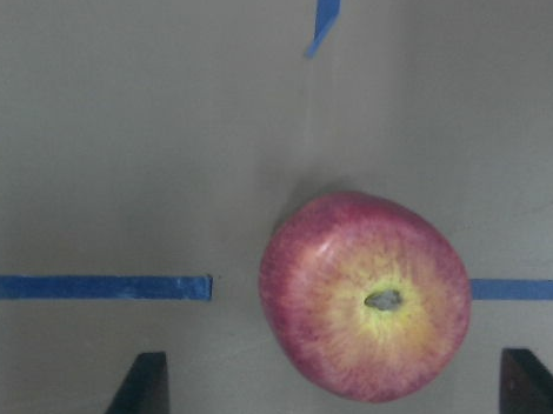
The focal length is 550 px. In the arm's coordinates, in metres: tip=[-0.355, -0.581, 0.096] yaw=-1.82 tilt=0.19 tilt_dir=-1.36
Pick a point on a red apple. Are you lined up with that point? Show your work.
Red apple: at (364, 287)
Where the gripper would land: (307, 325)
Error right in the image ≈ 0.019 m
Error up in the image ≈ 0.013 m
Image right, in the arm's axes = (cos(yaw), sin(yaw)) = (cos(-1.82), sin(-1.82)) = (-0.247, -0.969)
Image up, in the arm's axes = (-sin(yaw), cos(yaw)) = (0.969, -0.247)
Move = error right · image right + error up · image up = 0.019 · (-0.247, -0.969) + 0.013 · (0.969, -0.247) = (0.008, -0.022) m
New position = tip + move = (-0.355, -0.581) + (0.008, -0.022) = (-0.347, -0.603) m
Length of the move = √(0.008² + (-0.022)²) = 0.023 m
Lined up (within 0.02 m)? 0.023 ≥ 0.02, so no
